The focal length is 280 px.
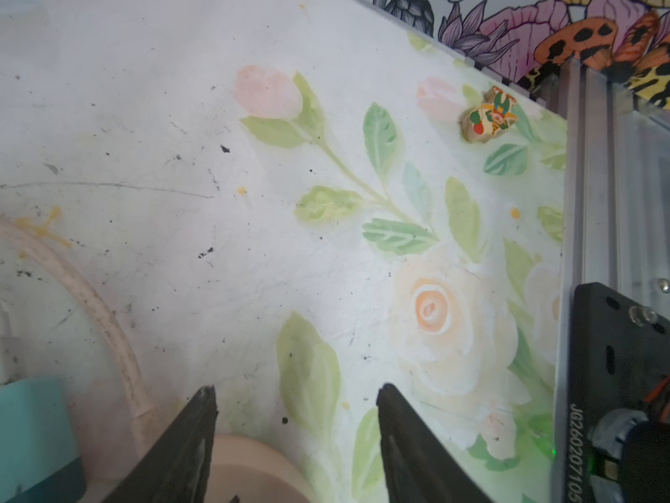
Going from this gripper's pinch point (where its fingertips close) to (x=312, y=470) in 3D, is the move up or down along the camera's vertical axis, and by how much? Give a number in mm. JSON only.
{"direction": "down", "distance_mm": 45}

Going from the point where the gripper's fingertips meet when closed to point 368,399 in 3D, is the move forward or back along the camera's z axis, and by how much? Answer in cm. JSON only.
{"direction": "forward", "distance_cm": 5.3}

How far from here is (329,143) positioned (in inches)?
7.16

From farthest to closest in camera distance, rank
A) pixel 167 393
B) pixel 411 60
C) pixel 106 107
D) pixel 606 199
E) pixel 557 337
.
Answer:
pixel 606 199 → pixel 411 60 → pixel 557 337 → pixel 106 107 → pixel 167 393

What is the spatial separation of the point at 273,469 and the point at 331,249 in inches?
3.99

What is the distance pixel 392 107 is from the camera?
20.7 cm

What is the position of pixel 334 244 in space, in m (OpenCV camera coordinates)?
(-0.001, -0.004, 0.164)

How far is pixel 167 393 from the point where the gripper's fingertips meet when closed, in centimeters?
6.6

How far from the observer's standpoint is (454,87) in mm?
233

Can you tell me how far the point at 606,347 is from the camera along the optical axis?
19.4 centimetres

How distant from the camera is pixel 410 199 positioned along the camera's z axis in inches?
7.49

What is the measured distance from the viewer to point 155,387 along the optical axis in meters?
0.12

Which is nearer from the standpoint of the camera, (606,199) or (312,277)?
(312,277)

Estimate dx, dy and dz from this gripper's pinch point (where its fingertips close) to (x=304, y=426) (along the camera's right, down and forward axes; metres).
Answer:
(-0.002, 0.029, 0.039)

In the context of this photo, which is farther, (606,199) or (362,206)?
(606,199)

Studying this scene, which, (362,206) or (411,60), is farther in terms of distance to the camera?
(411,60)

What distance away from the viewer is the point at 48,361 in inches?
4.17

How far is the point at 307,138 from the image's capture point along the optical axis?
178 mm

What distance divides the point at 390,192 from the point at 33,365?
0.20 metres

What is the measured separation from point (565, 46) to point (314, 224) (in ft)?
1.01

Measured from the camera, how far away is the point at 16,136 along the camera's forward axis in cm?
12.2

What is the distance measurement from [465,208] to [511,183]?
5.0 cm

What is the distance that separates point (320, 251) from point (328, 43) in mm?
150

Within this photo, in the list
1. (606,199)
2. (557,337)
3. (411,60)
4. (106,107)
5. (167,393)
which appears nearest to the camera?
(167,393)

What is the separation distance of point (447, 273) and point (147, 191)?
0.18 m

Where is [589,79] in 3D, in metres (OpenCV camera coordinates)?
(0.236, -0.151, 0.294)

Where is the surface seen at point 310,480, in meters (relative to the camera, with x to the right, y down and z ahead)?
(-0.012, 0.096, 0.129)
